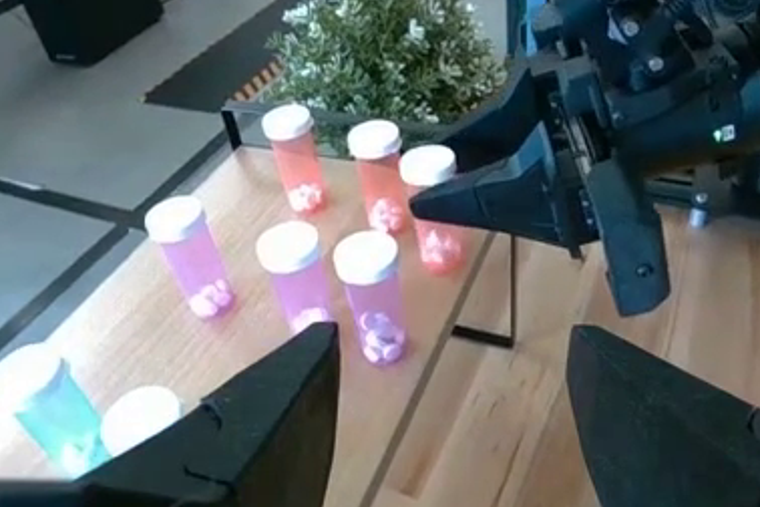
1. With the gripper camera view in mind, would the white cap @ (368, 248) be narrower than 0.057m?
yes
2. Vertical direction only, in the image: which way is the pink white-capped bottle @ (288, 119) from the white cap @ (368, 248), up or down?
up
